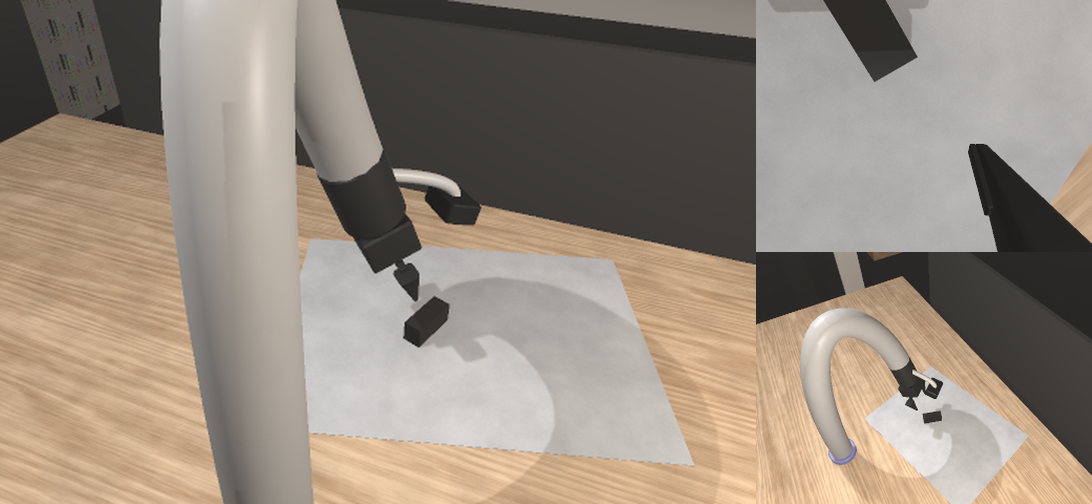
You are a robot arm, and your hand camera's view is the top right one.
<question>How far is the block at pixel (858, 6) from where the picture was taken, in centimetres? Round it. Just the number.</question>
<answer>14</answer>
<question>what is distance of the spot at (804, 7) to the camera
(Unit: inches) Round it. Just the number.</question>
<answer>6</answer>
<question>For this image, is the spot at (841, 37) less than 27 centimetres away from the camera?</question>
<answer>Yes</answer>
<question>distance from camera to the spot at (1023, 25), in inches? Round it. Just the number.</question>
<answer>7</answer>
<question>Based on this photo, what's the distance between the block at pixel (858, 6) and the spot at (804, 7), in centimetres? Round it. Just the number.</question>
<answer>4</answer>
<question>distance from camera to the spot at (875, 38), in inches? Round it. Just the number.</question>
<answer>6</answer>
